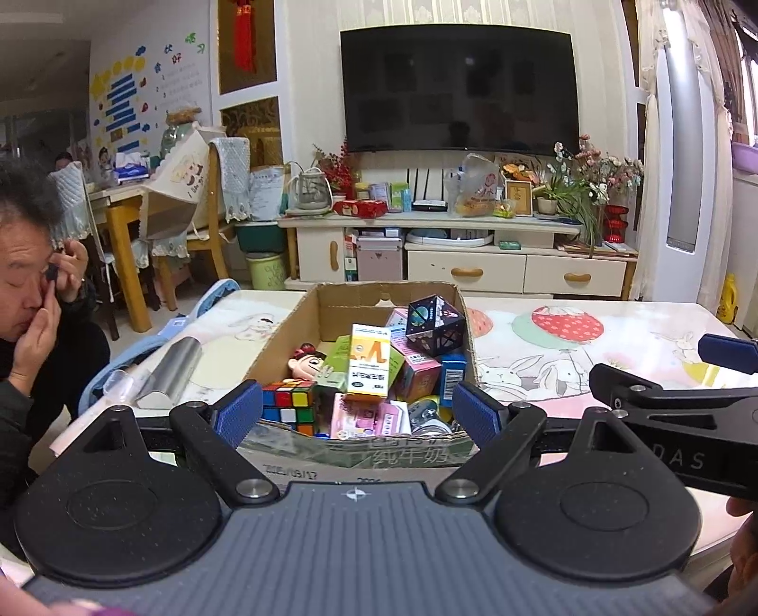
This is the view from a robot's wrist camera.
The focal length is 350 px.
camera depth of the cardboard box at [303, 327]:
451 millimeters
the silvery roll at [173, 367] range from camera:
421 millimeters
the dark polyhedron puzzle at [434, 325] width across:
64 millimeters
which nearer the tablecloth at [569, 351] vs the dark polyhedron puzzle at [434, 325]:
the dark polyhedron puzzle
